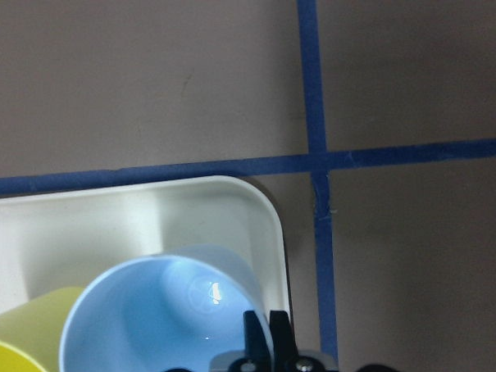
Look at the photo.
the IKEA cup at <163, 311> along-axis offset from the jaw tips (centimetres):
5.1
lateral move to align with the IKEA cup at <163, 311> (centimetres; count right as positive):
-5.3
